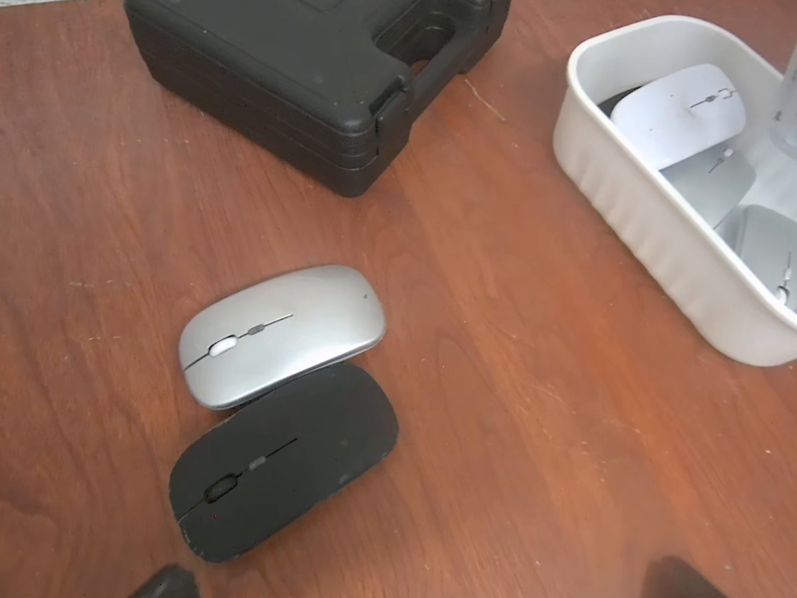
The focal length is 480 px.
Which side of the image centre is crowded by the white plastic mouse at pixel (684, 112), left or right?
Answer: Right
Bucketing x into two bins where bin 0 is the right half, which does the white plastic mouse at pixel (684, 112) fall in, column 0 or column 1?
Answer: Column 0
